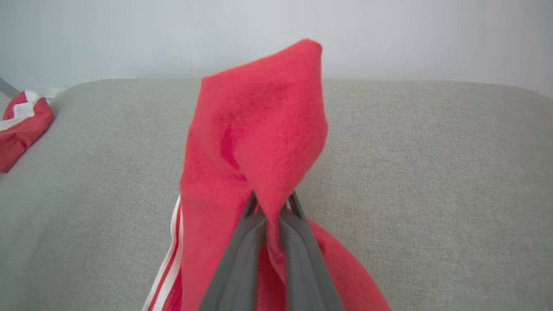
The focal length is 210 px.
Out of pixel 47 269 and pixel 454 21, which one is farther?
pixel 454 21

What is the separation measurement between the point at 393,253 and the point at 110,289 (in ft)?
1.012

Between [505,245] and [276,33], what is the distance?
1.774ft

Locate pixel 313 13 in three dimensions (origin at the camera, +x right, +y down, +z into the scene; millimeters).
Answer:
(82, -300, 450)

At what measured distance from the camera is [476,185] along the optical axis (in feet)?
0.707

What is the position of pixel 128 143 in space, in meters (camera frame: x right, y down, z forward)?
(-0.239, -0.017, 0.343)

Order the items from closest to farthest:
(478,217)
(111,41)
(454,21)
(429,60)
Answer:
(478,217) → (454,21) → (429,60) → (111,41)

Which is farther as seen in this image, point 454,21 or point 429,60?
point 429,60

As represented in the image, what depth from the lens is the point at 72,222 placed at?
290mm

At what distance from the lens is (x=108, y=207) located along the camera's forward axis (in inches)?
11.22

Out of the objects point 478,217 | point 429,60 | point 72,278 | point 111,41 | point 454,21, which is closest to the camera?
point 478,217

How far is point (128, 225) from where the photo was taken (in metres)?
0.265

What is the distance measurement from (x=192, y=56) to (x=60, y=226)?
543 mm

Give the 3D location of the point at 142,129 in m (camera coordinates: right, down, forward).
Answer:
(-0.223, -0.041, 0.354)

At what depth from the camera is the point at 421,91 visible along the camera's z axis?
0.290 metres

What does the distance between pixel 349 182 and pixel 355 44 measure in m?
0.384

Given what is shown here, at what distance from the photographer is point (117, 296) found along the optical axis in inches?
9.00

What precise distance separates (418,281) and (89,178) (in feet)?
1.460

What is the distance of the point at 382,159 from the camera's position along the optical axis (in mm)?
244

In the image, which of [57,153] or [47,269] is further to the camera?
[57,153]

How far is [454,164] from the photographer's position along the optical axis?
0.229 meters

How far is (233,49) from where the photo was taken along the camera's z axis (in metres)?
0.584

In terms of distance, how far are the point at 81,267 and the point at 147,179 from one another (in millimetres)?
132
